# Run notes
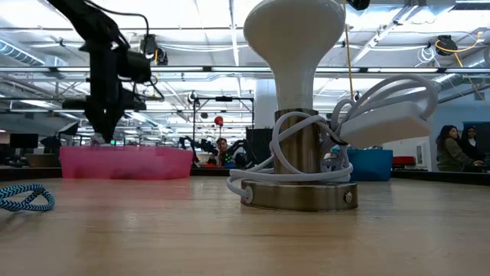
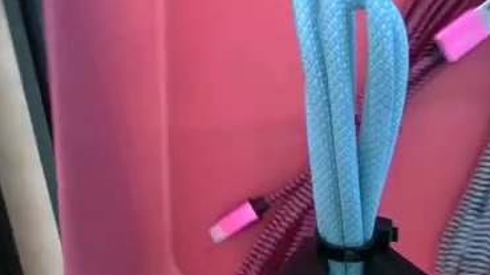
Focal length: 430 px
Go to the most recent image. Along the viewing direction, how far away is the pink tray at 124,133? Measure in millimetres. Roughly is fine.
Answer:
198
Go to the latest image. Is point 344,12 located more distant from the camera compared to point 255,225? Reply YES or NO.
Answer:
NO
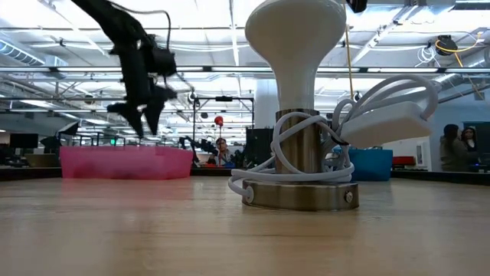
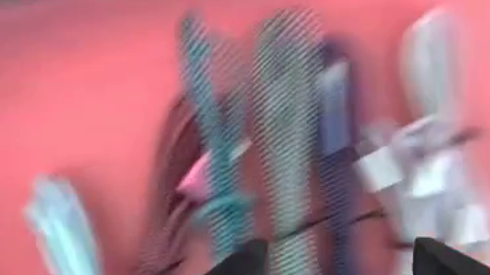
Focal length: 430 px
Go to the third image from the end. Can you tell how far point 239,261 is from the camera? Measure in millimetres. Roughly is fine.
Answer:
197
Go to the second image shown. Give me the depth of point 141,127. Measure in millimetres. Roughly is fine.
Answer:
201
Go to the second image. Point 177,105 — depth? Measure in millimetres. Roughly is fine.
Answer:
200
